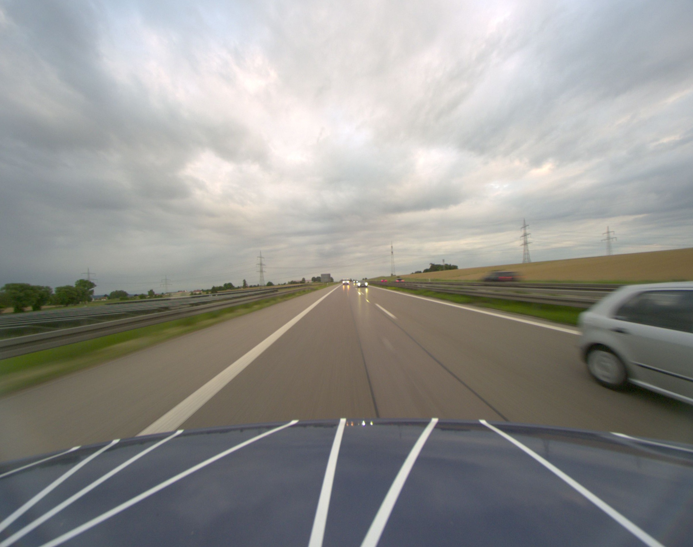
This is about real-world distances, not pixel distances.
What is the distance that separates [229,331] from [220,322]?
6.83 ft

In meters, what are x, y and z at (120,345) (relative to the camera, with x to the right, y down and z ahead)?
(-7.09, 2.27, 8.37)

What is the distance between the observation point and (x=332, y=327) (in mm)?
9421

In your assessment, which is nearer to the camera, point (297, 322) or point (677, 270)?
point (297, 322)

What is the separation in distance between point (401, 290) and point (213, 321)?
2562 centimetres

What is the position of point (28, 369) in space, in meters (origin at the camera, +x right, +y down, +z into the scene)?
(-7.05, 2.14, 5.88)

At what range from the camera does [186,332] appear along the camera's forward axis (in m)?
9.02

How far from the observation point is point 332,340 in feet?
24.4

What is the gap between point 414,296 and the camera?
77.3ft

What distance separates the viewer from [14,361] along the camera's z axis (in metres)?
4.36

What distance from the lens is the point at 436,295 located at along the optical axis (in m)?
22.8

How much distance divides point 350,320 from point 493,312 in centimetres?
584

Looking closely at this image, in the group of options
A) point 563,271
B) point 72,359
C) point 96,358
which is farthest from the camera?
point 563,271

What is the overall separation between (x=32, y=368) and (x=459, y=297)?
18.9 m

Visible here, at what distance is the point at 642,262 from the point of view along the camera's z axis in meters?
65.9

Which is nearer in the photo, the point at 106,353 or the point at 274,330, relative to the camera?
the point at 106,353

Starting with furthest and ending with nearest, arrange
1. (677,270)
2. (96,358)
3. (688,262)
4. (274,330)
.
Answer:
(688,262)
(677,270)
(274,330)
(96,358)

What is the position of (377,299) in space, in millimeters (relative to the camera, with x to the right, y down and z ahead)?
(2464, 2127, 22013)

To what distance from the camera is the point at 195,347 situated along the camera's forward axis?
283 inches

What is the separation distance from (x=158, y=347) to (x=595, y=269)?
3474 inches

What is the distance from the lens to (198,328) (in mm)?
9862

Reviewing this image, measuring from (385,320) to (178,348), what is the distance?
274 inches

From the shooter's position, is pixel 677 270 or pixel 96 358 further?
pixel 677 270
